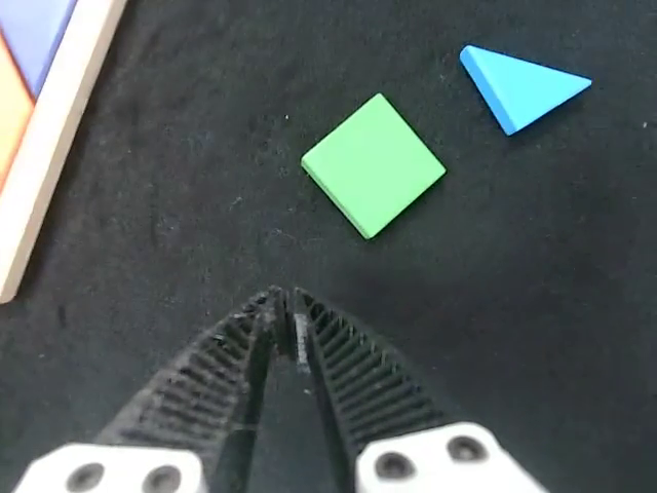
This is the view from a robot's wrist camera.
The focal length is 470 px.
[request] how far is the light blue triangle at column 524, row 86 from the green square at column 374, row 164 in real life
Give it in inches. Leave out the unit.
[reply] 2.4
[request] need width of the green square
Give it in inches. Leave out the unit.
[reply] 1.4
